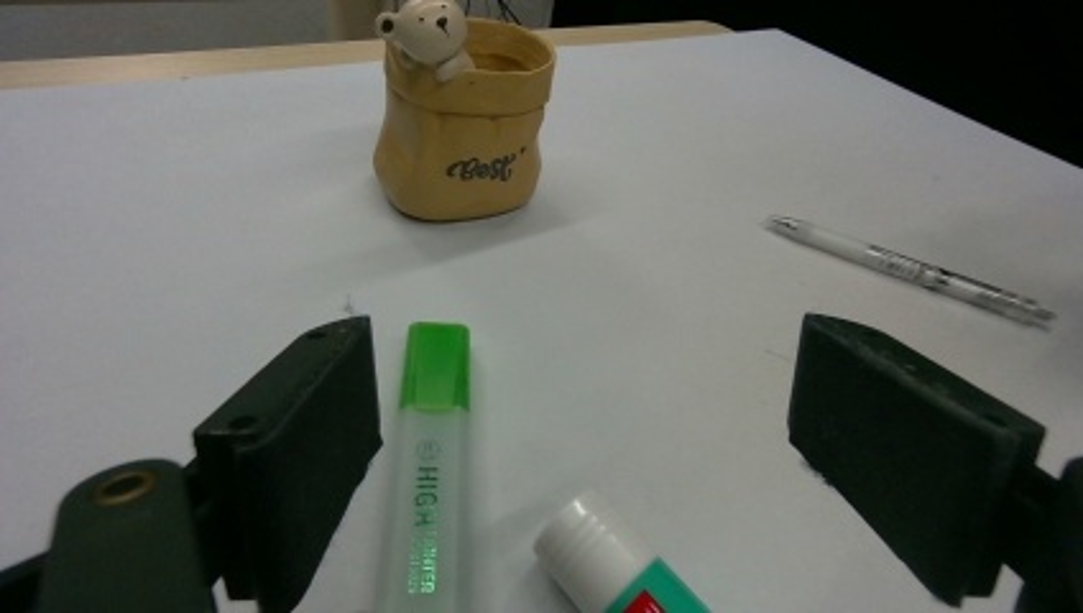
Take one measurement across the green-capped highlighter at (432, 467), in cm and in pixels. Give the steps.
Physical size ≈ 2.3 cm
Opposite edges: (392, 467), (466, 467)
Size in pixels = 466 − 392 = 74 px
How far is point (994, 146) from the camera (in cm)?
48.0
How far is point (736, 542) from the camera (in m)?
0.181
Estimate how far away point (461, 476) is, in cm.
18.2
